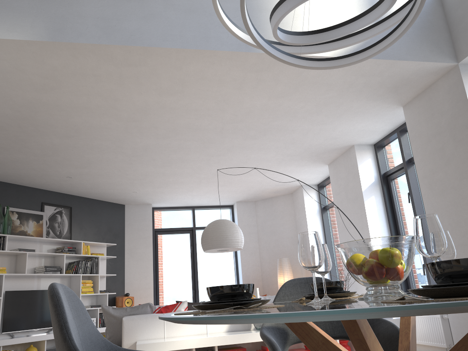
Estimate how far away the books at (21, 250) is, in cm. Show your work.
Endpoints: (10, 249), (35, 250)
Actual span: about 41.9 cm
Apparent span = sqrt((35 - 10)^2 + (250 - 249)^2) = 25 px
Focal length: about 410 px
Distance = focal length * actual span / apparent span = 410 * 41.9 / 25 = 687.2 cm
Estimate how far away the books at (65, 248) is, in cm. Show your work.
Endpoints: (56, 248), (76, 248)
Actual span: about 36.3 cm
Apparent span = 76 - 56 = 20 px
Distance = focal length * actual span / apparent span = 410 * 36.3 / 20 = 744.1 cm
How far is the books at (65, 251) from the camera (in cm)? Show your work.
Endpoints: (55, 251), (75, 252)
Actual span: about 37.3 cm
Apparent span = sqrt((75 - 55)^2 + (252 - 251)^2) = 20 px
Distance = focal length * actual span / apparent span = 410 * 37.3 / 20 = 764.6 cm
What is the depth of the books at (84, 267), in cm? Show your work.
Endpoints: (84, 260), (83, 273)
Actual span: about 25.5 cm
Apparent span = sqrt((84 - 83)^2 + (273 - 260)^2) = 13 px
Distance = focal length * actual span / apparent span = 410 * 25.5 / 13 = 804.2 cm
